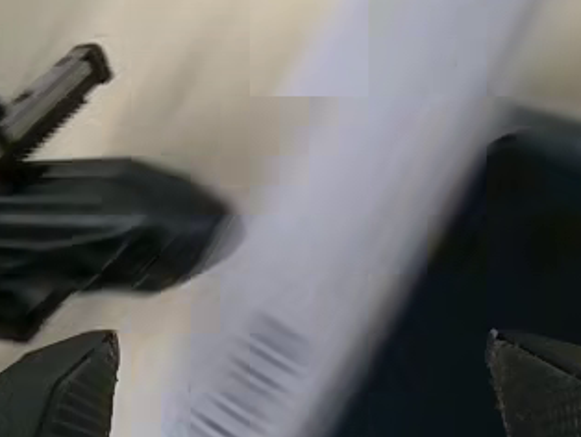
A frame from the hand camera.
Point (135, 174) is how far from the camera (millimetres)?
182 millimetres
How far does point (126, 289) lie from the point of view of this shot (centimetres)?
18.0 centimetres
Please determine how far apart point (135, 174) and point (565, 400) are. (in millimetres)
126 millimetres
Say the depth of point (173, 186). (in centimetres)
17.7 centimetres
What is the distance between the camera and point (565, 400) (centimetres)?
8.2 centimetres
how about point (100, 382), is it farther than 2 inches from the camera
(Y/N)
Y
